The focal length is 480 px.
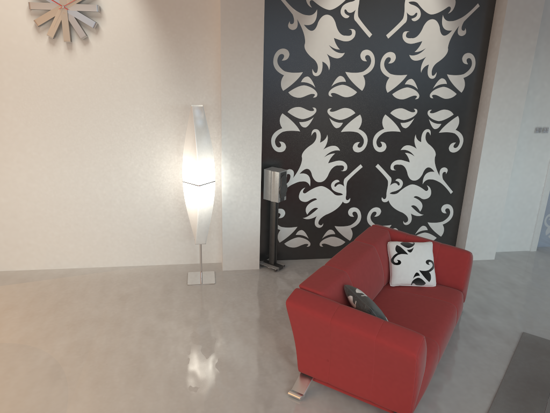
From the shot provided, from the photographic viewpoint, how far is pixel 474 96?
5.15m

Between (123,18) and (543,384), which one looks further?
(123,18)

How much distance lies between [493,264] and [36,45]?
5.30 metres

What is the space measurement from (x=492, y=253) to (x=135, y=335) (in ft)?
13.4

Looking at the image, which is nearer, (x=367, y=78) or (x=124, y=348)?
(x=124, y=348)

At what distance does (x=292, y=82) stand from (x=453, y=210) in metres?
2.43

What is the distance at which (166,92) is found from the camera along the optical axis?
467 centimetres

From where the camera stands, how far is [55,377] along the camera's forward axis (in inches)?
137

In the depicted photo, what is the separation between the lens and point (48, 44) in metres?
4.38

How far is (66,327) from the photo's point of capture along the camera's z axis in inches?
160

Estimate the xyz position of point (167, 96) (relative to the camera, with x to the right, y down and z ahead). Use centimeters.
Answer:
(-106, -108, 468)

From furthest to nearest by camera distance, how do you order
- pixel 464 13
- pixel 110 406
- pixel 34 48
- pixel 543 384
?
pixel 464 13 > pixel 34 48 > pixel 543 384 > pixel 110 406

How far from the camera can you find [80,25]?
4.36 meters

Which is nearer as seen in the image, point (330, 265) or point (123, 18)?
point (330, 265)

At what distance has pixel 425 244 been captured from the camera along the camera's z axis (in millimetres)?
4194

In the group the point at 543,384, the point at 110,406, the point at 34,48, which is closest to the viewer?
the point at 110,406

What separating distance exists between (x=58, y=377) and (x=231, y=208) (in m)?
2.22

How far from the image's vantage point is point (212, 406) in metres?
3.24

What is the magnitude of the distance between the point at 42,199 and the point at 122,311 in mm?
1495

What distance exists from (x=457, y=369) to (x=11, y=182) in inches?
174

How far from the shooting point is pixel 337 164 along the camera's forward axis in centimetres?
517

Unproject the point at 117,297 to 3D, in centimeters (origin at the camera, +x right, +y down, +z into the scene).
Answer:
(-150, 87, 456)

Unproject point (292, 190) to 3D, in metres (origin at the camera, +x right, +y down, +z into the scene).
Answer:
(0.20, -0.18, 5.19)
